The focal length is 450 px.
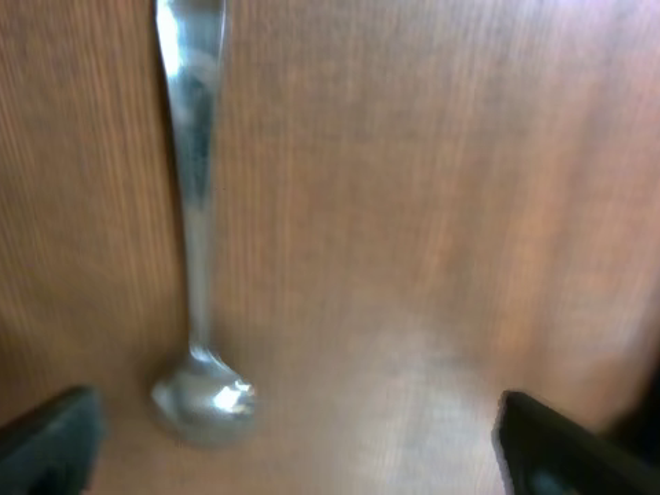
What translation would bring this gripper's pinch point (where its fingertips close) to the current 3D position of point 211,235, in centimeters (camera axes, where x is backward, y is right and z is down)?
(-6.0, -3.4, -3.9)

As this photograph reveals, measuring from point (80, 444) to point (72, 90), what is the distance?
3.92 inches

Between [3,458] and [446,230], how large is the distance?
5.85 inches

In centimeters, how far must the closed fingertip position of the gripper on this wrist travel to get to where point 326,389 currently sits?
10.6

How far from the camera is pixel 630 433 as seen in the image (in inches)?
9.86

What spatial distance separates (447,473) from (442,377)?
0.225 ft

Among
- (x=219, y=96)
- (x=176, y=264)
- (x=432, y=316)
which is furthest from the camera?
(x=432, y=316)

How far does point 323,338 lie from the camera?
18.4 centimetres

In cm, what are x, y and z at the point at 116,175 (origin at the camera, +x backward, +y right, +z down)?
(-13.9, -6.9, -2.3)

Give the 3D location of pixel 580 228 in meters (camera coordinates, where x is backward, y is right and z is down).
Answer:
(-0.184, 0.099, -0.007)

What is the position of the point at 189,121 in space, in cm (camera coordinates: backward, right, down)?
(-13.7, -4.4, -4.0)

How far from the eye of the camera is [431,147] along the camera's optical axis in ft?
0.514

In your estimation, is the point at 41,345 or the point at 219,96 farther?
the point at 41,345

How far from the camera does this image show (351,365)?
7.60 inches

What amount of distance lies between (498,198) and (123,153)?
0.436ft

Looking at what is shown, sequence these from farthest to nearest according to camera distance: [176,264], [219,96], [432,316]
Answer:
[432,316] → [176,264] → [219,96]

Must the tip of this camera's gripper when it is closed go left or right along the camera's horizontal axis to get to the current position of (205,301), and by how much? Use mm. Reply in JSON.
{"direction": "left", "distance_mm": 39}

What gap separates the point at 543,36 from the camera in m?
0.147

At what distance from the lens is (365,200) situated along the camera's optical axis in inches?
6.32

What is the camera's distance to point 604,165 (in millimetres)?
173

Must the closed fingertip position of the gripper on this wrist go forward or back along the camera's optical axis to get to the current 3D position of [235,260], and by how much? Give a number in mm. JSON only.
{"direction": "forward", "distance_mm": 67}

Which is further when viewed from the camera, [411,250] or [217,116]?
[411,250]

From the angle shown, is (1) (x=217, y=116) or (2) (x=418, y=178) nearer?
(1) (x=217, y=116)

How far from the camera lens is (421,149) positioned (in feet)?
0.512

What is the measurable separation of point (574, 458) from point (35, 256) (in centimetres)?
16.1

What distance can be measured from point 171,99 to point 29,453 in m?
0.102

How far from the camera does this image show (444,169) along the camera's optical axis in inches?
6.35
